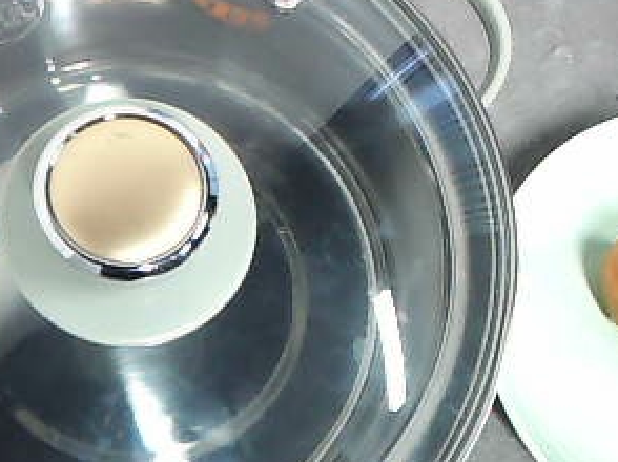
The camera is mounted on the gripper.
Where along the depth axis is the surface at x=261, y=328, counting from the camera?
40.3 cm

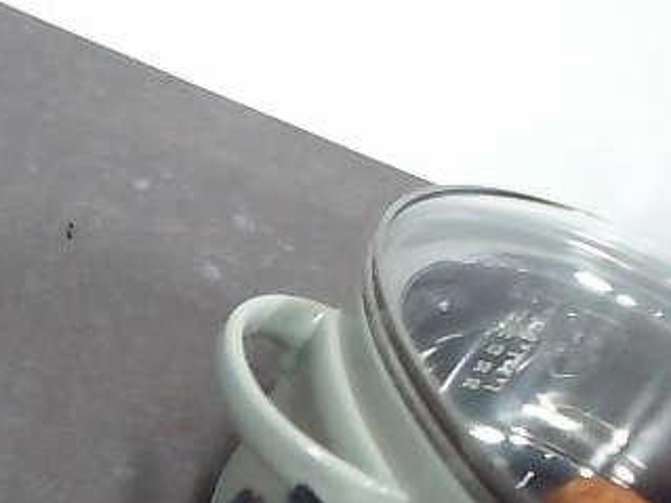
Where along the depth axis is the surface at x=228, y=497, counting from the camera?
30.2 cm

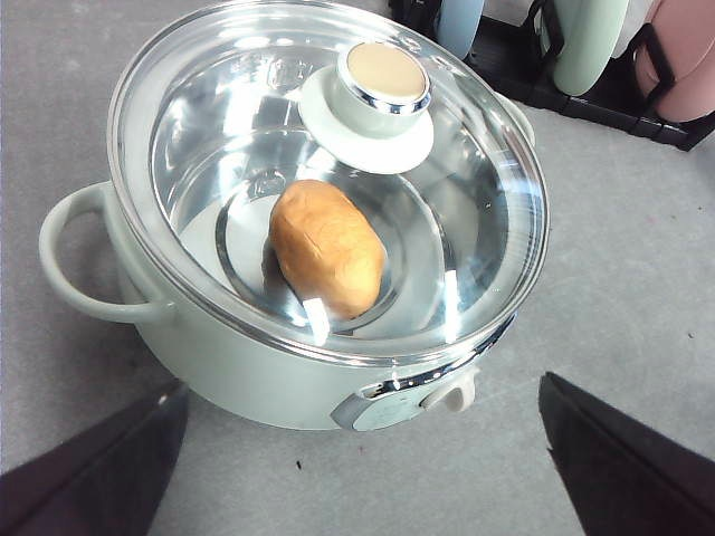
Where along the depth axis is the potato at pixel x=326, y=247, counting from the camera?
29.2 cm

